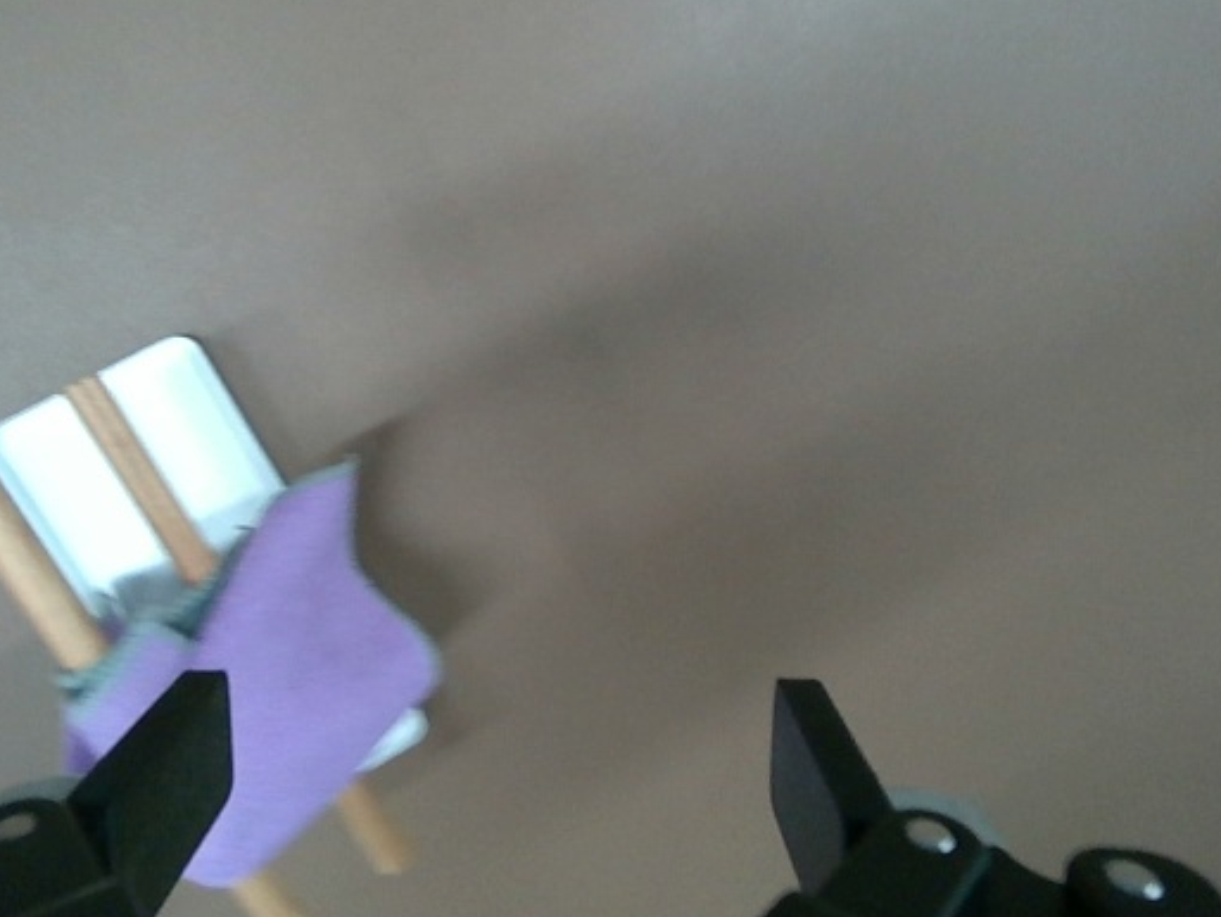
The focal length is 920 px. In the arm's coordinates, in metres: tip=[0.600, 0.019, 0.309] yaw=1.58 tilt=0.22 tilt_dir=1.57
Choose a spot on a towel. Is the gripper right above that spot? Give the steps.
Towel: at (324, 663)
Where the gripper would land: (408, 448)
Gap right in the picture ≈ -0.041 m
Gap up in the picture ≈ -0.065 m
Picture right, in the arm's axes = (cos(yaw), sin(yaw)) = (cos(1.58), sin(1.58)) = (-0.009, 1.000)
Picture up, in the arm's axes = (-sin(yaw), cos(yaw)) = (-1.000, -0.009)
Move = gap right × picture right + gap up × picture up = -0.041 × (-0.009, 1.000) + (-0.065) × (-1.000, -0.009) = (0.065, -0.040) m
Goal = tip + move = (0.600, 0.019) + (0.065, -0.040) = (0.665, -0.021) m
Length of the move = √(0.065² + (-0.040)²) = 0.076 m
Lined up (within 0.02 m)? 0.076 ≥ 0.02, so no
